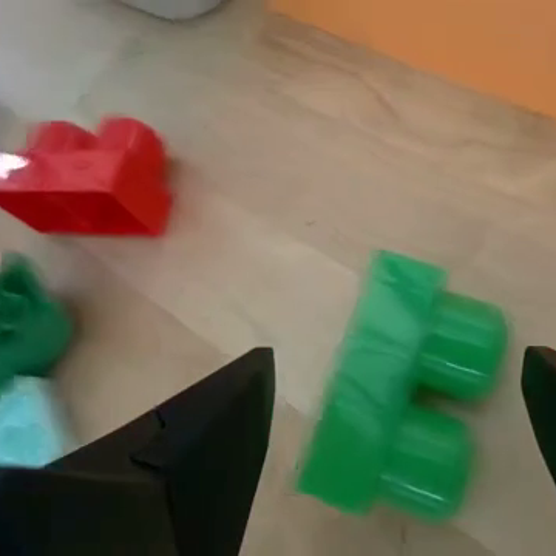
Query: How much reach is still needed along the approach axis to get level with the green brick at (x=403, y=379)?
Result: 0.4 in from the fingertips.
